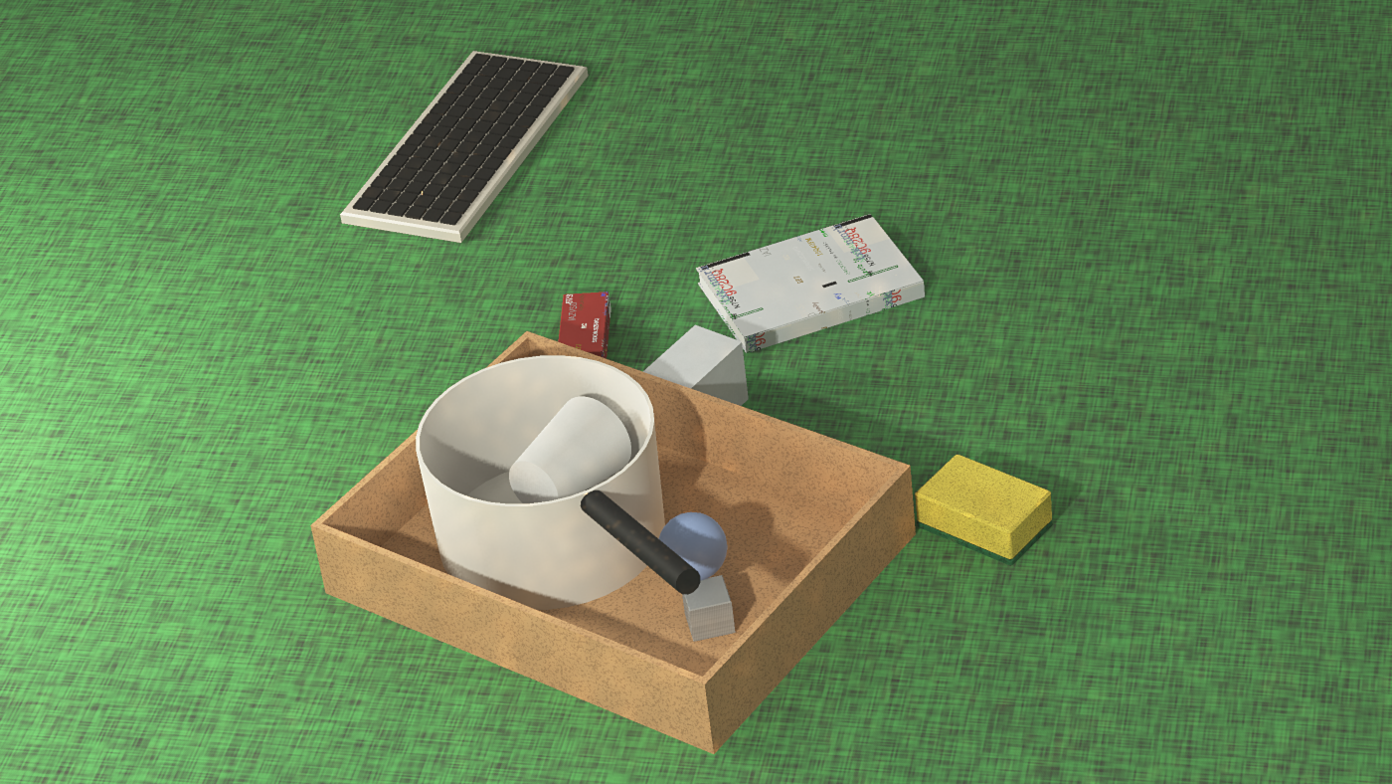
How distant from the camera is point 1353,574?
2736 mm

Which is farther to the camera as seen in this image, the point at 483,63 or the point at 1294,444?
the point at 483,63

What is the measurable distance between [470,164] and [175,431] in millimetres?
446

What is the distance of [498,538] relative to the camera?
275.2 centimetres

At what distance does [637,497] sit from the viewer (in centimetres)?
277.8

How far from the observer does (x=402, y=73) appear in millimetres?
3485

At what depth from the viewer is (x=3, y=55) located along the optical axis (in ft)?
11.787

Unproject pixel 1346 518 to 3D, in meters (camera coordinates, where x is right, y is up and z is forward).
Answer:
(0.539, -0.105, 2.790)

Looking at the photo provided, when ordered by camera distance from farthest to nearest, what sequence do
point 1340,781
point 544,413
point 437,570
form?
point 544,413 > point 437,570 > point 1340,781

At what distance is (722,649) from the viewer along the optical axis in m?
2.736

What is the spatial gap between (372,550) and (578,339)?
1.229ft

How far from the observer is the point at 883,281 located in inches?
121.47

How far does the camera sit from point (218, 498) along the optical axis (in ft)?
9.711

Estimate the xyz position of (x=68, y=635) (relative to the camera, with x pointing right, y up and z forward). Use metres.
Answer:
(-0.529, -0.205, 2.835)

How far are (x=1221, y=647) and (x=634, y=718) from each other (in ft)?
1.545

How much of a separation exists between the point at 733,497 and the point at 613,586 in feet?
0.486

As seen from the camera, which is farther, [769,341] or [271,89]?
[271,89]
